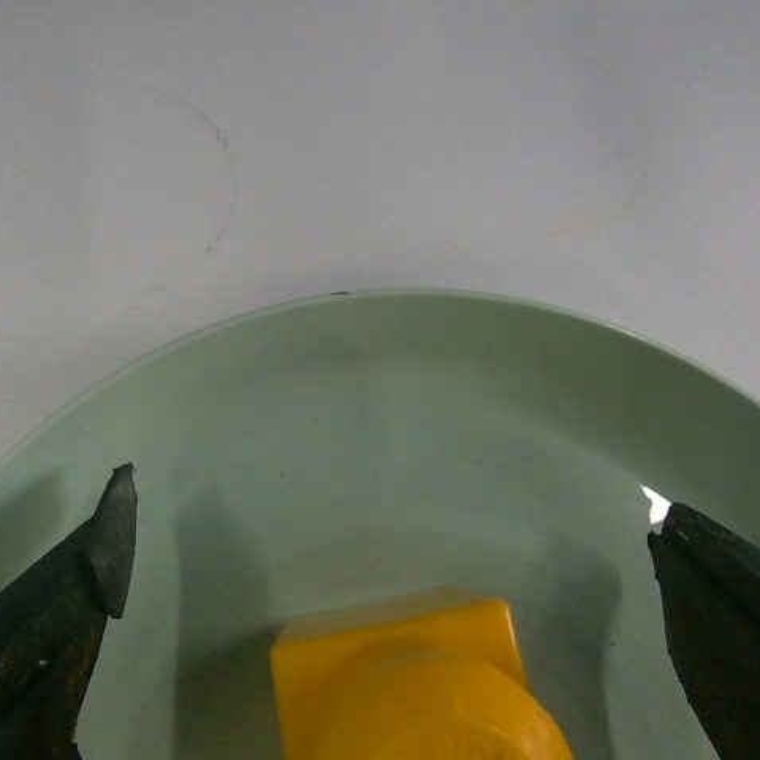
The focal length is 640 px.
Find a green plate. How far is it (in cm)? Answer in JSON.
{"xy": [366, 398], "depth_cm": 11.9}
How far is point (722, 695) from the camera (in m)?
0.09
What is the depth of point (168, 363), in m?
0.11
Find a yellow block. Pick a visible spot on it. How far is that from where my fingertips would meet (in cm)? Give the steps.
Where the fingertips would meet: pixel (385, 539), depth ≈ 10.0 cm
Yellow block: pixel (406, 683), depth ≈ 7.7 cm
Ahead = object depth − fingertip depth = 7.7 − 10.0 = -2.3 cm
Right of the fingertips ≈ 0.1 cm
Down from the fingertips ≈ 1.2 cm
Total distance = √(ahead² + right² + down²) = √((-2.3)² + 0.1² + 1.2²) = 2.6 cm
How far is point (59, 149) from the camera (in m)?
0.14
